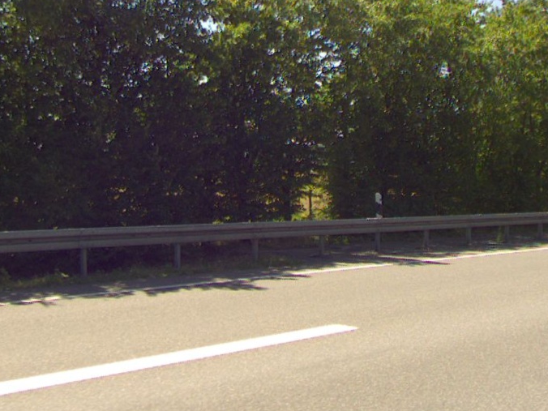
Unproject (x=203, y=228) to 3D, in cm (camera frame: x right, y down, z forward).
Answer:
(-128, 40, 1440)

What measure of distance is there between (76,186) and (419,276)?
6.30m

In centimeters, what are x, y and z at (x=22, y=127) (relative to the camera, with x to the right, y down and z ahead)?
(-435, -130, 1343)

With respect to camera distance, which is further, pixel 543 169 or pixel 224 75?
pixel 543 169

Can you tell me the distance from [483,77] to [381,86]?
649 cm

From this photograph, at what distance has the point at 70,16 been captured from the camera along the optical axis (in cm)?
1445

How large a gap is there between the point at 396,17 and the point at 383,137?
10.8ft

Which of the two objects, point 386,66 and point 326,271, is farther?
point 386,66

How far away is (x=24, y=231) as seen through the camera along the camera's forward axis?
1163 cm

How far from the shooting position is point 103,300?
9852 mm

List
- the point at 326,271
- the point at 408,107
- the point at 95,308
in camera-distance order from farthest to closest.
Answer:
1. the point at 408,107
2. the point at 326,271
3. the point at 95,308

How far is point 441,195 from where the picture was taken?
24715mm

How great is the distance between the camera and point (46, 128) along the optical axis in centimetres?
1412

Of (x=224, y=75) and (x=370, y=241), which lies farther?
(x=370, y=241)

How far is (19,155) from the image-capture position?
44.9 ft

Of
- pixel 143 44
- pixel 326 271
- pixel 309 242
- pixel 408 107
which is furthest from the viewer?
pixel 408 107

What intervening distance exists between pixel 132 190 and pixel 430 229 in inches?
436

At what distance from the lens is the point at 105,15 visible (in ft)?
48.7

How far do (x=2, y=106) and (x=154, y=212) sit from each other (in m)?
3.65

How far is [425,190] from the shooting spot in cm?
2508

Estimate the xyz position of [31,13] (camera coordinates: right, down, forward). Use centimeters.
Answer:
(-426, -324, 1362)

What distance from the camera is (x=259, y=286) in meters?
11.6

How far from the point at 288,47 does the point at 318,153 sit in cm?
286
